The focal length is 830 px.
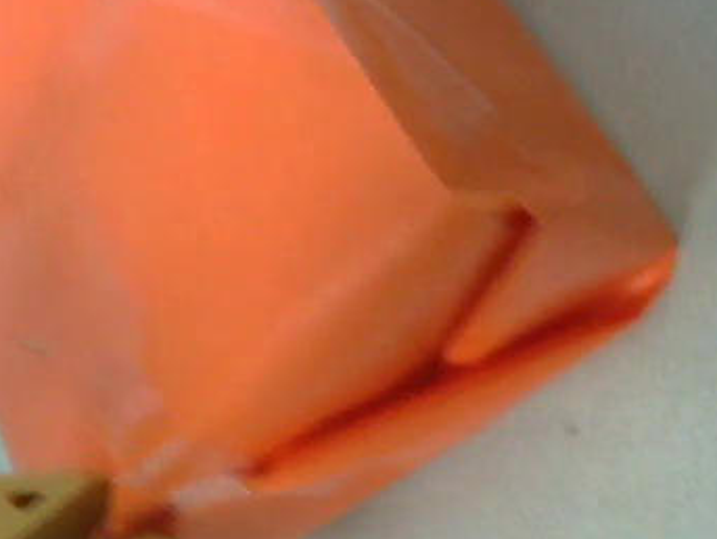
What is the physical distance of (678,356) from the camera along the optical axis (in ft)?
0.49

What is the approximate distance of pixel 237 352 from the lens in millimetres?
122

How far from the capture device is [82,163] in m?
0.15

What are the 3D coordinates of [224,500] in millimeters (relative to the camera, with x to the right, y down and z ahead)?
(-23, 40, 140)

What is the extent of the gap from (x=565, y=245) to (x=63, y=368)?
0.10 metres

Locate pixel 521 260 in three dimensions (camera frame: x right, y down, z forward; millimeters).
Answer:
(23, -1, 116)

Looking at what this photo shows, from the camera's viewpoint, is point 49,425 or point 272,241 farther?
point 49,425

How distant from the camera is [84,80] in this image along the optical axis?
0.15m

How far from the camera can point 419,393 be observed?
0.14 meters

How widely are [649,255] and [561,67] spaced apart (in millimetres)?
46

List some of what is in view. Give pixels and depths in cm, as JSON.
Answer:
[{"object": "paper", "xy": [174, 209], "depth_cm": 13.2}]

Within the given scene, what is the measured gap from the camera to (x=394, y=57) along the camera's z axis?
11.5cm

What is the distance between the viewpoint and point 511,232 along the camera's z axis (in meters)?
0.11

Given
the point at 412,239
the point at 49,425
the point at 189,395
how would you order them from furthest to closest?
the point at 49,425
the point at 189,395
the point at 412,239

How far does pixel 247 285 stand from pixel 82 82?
0.203 feet

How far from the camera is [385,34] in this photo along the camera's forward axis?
119 millimetres

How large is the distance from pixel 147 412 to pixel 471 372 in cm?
5.6

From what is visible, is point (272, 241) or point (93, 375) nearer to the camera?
point (272, 241)
